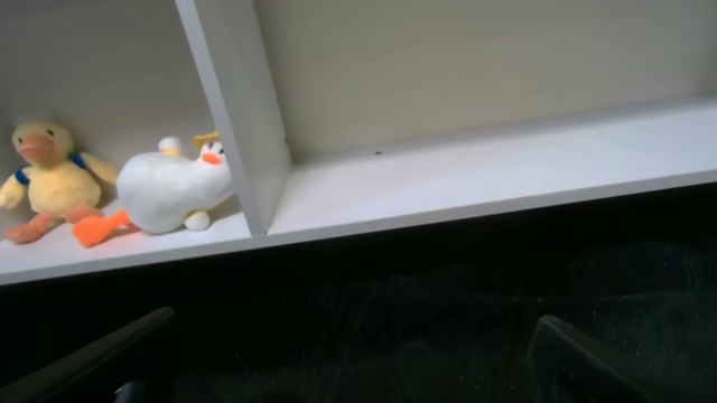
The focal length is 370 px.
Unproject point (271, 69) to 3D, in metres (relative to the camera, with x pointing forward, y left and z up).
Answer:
(0.432, 0.100, 0.160)

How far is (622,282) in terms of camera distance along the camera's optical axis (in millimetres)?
318

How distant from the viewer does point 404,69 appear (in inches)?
17.25

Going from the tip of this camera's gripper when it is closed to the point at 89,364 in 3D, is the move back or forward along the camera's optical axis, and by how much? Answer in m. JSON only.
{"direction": "back", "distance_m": 0.031}

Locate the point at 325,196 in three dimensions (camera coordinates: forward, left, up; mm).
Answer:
(365, 31, 9)

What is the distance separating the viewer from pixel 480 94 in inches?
17.86

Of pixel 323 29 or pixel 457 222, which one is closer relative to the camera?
pixel 457 222

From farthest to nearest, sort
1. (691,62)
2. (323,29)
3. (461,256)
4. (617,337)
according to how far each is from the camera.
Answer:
(691,62)
(323,29)
(461,256)
(617,337)

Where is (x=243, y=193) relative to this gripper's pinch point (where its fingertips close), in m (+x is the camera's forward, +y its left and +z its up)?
(0.200, 0.092, 0.040)

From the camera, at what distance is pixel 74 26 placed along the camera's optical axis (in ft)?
1.27

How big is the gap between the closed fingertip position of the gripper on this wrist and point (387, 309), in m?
0.25

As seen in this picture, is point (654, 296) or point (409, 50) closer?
point (654, 296)

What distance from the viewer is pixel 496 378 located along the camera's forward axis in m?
0.26

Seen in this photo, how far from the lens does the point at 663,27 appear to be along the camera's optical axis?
42.5 cm

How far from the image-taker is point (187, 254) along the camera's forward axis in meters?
0.33

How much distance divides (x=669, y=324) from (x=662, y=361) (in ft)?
0.13

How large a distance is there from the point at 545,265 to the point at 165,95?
449 mm

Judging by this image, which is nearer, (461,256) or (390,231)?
(390,231)

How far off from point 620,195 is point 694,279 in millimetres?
93

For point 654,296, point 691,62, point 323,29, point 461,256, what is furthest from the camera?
point 691,62

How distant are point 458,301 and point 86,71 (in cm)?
46.7

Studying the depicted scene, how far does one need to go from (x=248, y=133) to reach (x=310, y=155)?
17.2 cm

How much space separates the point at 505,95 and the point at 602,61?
118 millimetres

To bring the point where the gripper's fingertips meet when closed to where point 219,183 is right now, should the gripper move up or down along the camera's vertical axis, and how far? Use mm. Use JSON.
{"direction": "up", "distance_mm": 51}

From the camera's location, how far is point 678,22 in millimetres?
424

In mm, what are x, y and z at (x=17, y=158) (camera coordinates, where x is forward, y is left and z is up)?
(420, 391, 54)

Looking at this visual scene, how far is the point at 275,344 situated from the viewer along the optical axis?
32.7 centimetres
